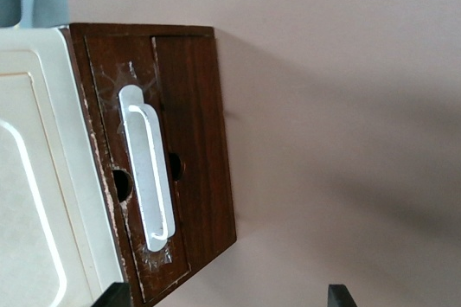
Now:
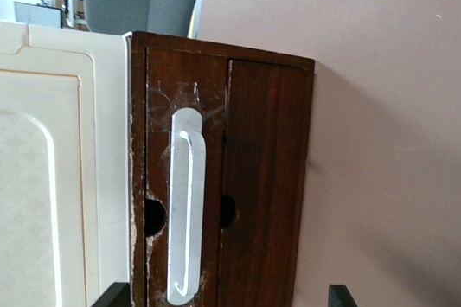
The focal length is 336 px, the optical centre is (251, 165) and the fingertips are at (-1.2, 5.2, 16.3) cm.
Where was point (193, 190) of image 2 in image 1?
[156, 152]
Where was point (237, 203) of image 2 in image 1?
[181, 157]
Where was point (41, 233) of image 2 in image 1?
[31, 221]
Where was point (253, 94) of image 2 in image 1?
[176, 64]
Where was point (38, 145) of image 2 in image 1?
[7, 144]
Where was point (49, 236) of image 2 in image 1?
[38, 223]
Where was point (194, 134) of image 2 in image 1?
[144, 106]
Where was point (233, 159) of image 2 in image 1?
[172, 121]
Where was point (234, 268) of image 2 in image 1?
[191, 210]
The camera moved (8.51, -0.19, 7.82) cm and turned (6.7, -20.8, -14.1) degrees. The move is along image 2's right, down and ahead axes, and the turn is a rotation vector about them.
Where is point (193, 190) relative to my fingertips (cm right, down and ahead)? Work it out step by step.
Match in image 1: (156, 152)
Lens distortion: small
Without the rotation = (156, 152) rotated by (-6.7, 20.8, 14.1) degrees = (280, 184)
Shift in x = 280 − 193 = 87 px
Pixels from centre = 280 − 251 = 29 px
Depth = (focal length × move right − pixels from centre × move ahead) ÷ shift = (336 × 8.51 − 29 × 7.82) ÷ 87 = (2859.36 − 226.78) ÷ 87 = 2632.58 ÷ 87 = 30.3 cm
Right of the camera = (x − centre x) × depth ÷ focal length = (193 − 251) × 30.3 ÷ 336 = -5.2 cm
Down from the camera = (y − centre y) × depth ÷ focal length = (190 − 165) × 30.3 ÷ 336 = 2.3 cm
From the fingertips = (right, down, depth) − fingertips = (-5.2, 2.3, 30.3) − (-1.2, 5.2, 16.3) = (-4.0, -2.9, 14.0) cm
Between the fingers? no
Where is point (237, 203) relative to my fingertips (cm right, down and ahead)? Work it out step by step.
Match in image 1: (181, 157)
Lens distortion: small
Without the rotation = (181, 157) rotated by (-6.7, 20.8, 14.1) degrees = (302, 195)
Shift in x = 302 − 237 = 65 px
Pixels from centre = 302 − 251 = 51 px
Depth = (focal length × move right − pixels from centre × move ahead) ÷ shift = (336 × 8.51 − 51 × 7.82) ÷ 65 = (2859.36 − 398.82) ÷ 65 = 2460.54 ÷ 65 = 37.9 cm
Right of the camera = (x − centre x) × depth ÷ focal length = (237 − 251) × 37.9 ÷ 336 = -1.6 cm
Down from the camera = (y − centre y) × depth ÷ focal length = (203 − 165) × 37.9 ÷ 336 = 4.3 cm
From the fingertips = (right, down, depth) − fingertips = (-1.6, 4.3, 37.9) − (-1.2, 5.2, 16.3) = (-0.4, -0.9, 21.6) cm
Between the fingers? no
